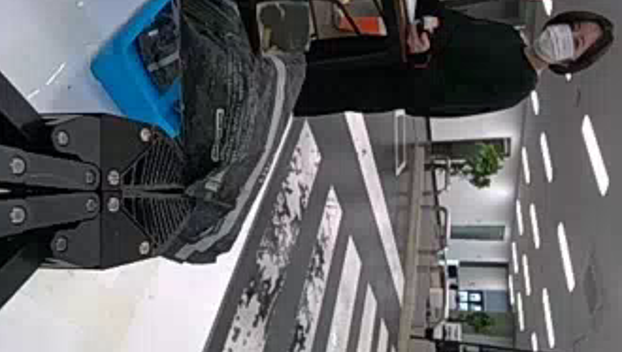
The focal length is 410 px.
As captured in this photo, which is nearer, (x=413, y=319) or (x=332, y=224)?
(x=332, y=224)

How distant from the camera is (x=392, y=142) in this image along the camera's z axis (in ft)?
21.65

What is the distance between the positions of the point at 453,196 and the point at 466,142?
1238mm

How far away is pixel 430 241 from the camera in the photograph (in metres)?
8.60

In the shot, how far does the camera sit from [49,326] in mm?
392

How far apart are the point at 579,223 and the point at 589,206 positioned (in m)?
0.48

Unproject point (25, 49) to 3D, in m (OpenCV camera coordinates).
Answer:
(-0.266, -0.118, 0.391)

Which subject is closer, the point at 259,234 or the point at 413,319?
the point at 259,234

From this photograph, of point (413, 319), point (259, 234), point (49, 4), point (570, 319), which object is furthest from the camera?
point (413, 319)

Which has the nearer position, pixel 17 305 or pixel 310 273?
pixel 17 305

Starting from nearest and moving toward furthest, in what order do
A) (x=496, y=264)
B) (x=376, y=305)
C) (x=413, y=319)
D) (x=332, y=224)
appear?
(x=332, y=224) → (x=376, y=305) → (x=413, y=319) → (x=496, y=264)

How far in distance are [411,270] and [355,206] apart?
3689 mm

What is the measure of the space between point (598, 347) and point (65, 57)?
21.278 feet

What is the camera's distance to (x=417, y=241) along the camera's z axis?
25.662ft

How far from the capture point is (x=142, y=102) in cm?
45.5

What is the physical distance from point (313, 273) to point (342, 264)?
2.443 feet

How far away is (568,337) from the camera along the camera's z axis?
20.352 feet

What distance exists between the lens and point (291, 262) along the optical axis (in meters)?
2.74

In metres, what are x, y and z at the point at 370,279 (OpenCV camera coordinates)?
(0.702, 1.227, 4.782)

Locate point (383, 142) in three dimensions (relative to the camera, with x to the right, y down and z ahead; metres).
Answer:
(1.035, -0.480, 5.823)

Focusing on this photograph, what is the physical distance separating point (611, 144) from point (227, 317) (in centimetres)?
473.1

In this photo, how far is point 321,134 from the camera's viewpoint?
10.977ft

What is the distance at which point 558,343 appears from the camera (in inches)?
264.17
